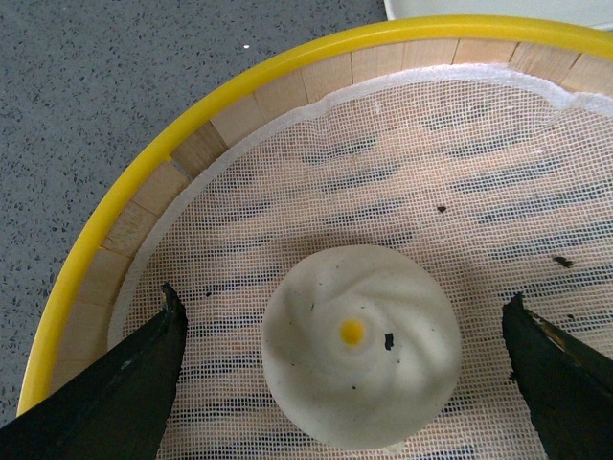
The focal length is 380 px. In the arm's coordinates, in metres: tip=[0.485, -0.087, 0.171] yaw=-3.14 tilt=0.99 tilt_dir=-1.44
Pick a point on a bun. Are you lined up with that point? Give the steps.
Bun: at (358, 360)
Going straight down, the gripper lands at: (339, 315)
Error right in the picture ≈ 0.005 m
Error up in the picture ≈ -0.012 m
Picture right, in the arm's axes = (cos(yaw), sin(yaw)) = (cos(-3.14), sin(-3.14)) = (-1.000, -0.002)
Picture up, in the arm's axes = (-sin(yaw), cos(yaw)) = (0.002, -1.000)
Move = error right × picture right + error up × picture up = 0.005 × (-1.000, -0.002) + (-0.012) × (0.002, -1.000) = (-0.005, 0.012) m
Goal = tip + move = (0.485, -0.087) + (-0.005, 0.012) = (0.480, -0.075) m
Length of the move = √((-0.005)² + 0.012²) = 0.013 m
Lined up (within 0.02 m)? 0.013 < 0.02, so yes
